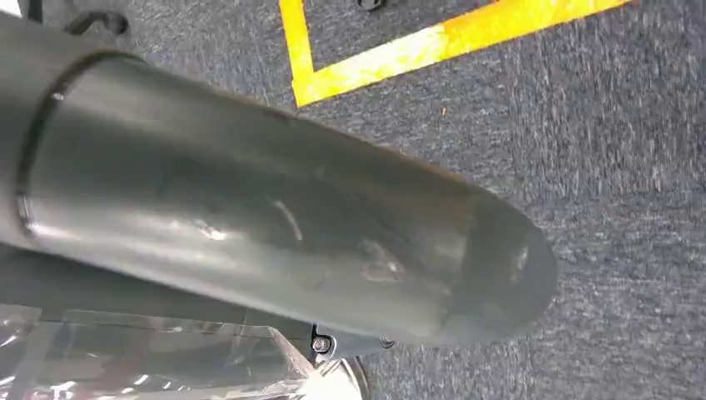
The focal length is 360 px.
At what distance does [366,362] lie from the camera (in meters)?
0.765
